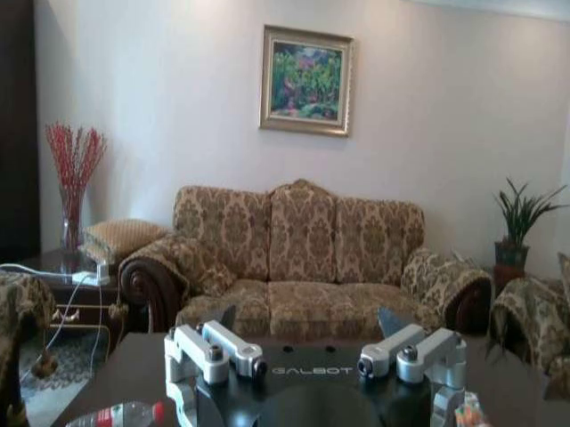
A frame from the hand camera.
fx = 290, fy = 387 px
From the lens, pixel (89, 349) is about 2.10 m away.
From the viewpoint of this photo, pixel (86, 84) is 2.35 m away.
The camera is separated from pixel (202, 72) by 2.44 m.
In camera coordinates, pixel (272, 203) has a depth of 2.33 m.
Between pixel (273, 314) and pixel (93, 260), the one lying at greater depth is pixel (93, 260).
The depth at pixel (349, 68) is 2.55 m.
